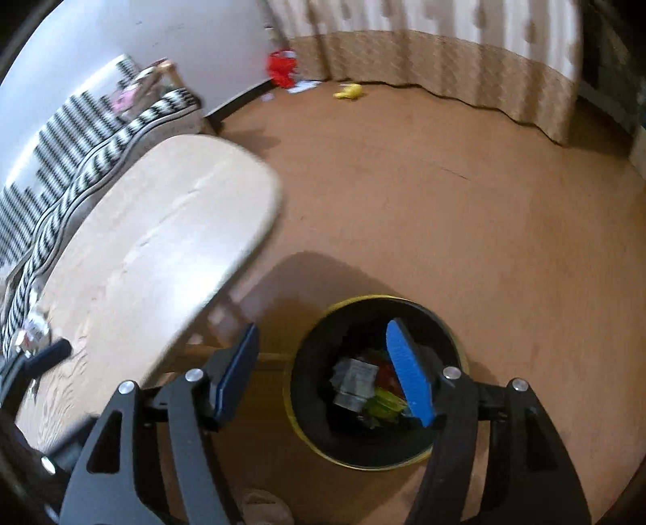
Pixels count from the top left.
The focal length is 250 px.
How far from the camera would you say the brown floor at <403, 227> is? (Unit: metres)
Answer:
0.696 m.
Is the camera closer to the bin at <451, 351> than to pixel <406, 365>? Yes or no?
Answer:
No.
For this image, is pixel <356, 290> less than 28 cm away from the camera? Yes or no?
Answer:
No.
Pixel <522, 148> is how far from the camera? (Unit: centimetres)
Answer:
76.4 cm.
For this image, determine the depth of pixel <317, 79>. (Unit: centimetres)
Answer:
150.3 cm.
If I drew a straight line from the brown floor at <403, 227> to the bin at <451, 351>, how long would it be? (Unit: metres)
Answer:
0.476 m.
